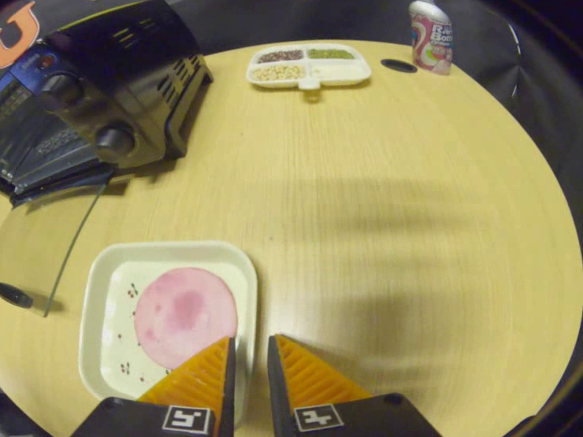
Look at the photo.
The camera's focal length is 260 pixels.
Operator: From where this photo was taken, how far away is the point at x=258, y=277? Measure in mm.
Robot: 160 millimetres
Operator: From where this photo was taken, how far away is the point at x=411, y=322? Measure in mm.
Robot: 132 millimetres
Operator: From where this photo was taken, how far away is the point at x=173, y=264? Measure in mm.
Robot: 169 millimetres
Operator: From where this photo was taken, how far away is the point at x=126, y=158? Measure in mm.
Robot: 186 millimetres
